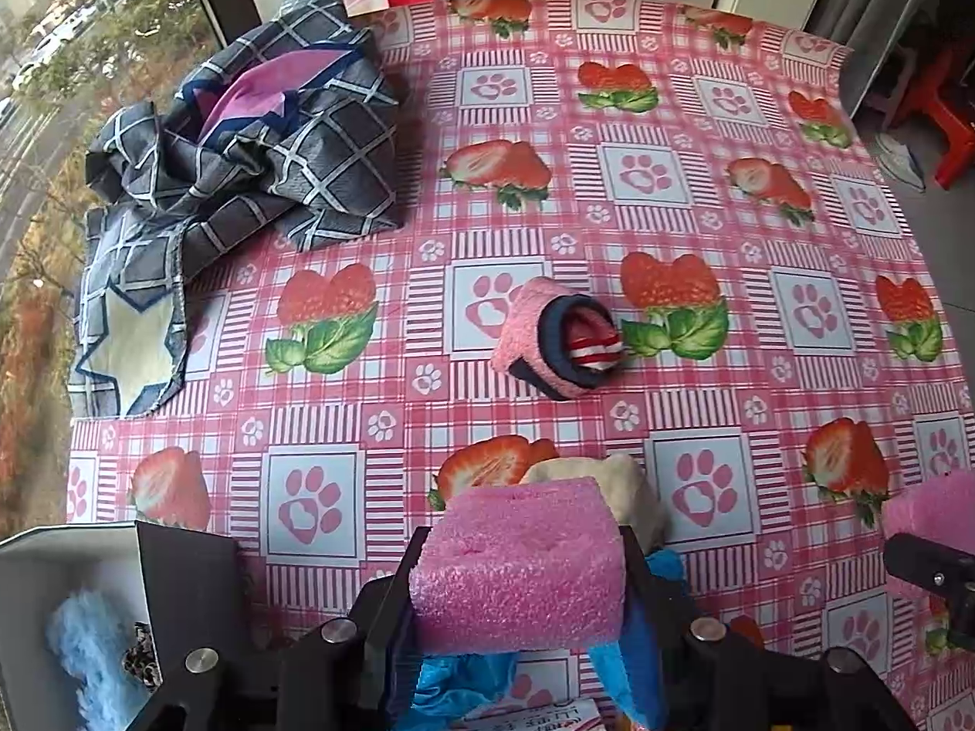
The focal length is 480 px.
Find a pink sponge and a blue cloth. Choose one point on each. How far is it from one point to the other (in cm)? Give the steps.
Pink sponge: at (523, 568), depth ≈ 8.6 cm
Blue cloth: at (638, 662), depth ≈ 8.1 cm
Difference across the image ≈ 2.9 cm
Depth difference = 8.6 - 8.1 = 0.5 cm
Straight-line distance = sqrt(difference across the image^2 + depth difference^2) = sqrt(2.9^2 + 0.5^2) = 2.9 cm
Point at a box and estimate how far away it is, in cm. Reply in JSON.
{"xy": [175, 582], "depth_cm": 18.4}
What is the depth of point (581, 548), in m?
0.09
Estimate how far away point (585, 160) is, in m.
0.34
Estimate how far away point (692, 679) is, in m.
0.07
